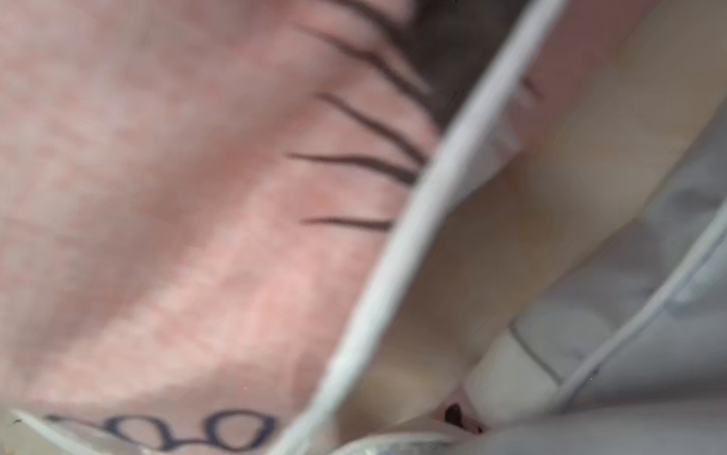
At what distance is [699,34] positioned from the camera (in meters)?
0.12

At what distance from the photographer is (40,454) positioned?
228 millimetres

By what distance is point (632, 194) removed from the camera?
120 mm

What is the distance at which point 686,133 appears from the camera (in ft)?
0.38

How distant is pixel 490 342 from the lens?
131 millimetres

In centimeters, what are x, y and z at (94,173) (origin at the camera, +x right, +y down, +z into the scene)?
(-2.9, -0.5, 5.8)

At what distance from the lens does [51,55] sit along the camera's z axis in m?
0.06

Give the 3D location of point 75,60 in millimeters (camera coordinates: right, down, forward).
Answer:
(-29, -15, 55)

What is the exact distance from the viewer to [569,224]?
12.7 cm

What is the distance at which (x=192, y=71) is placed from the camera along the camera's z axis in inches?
2.21

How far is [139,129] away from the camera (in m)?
0.06
